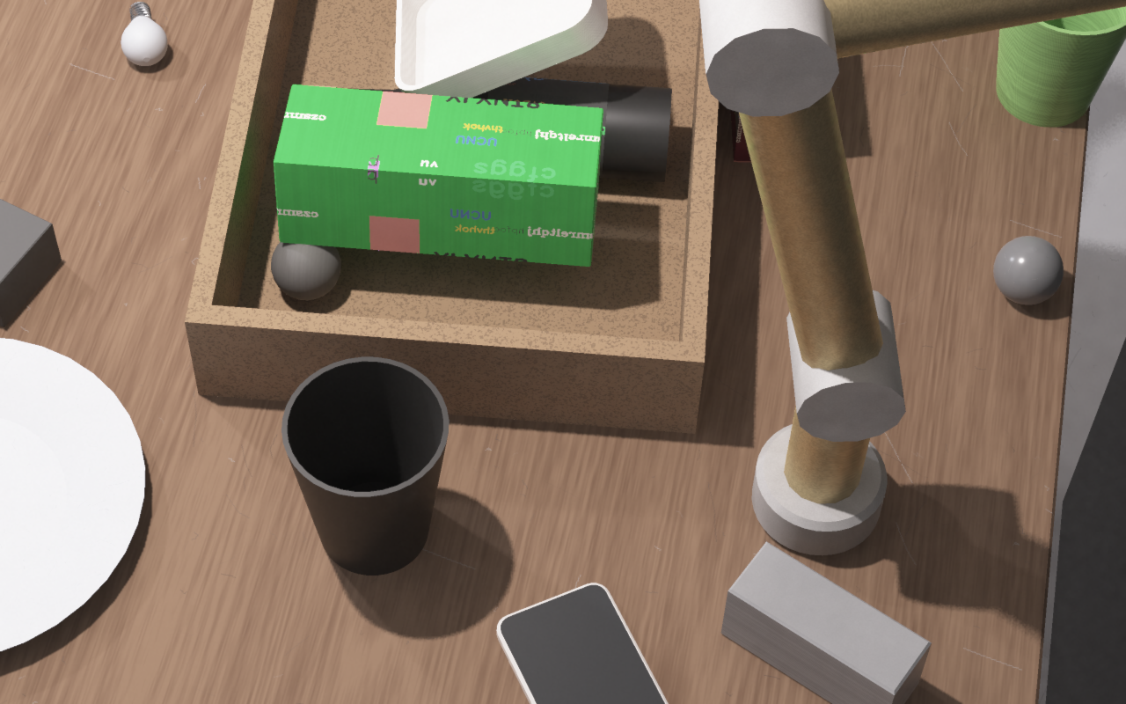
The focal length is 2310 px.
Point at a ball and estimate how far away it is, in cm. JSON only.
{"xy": [305, 269], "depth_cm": 139.8}
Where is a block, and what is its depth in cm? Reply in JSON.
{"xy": [822, 633], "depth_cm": 125.0}
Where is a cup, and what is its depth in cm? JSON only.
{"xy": [368, 451], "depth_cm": 133.3}
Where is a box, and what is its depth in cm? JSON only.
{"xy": [438, 175], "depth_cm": 135.2}
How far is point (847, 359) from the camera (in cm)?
119.8
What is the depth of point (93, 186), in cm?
148.2
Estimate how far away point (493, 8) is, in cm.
147.1
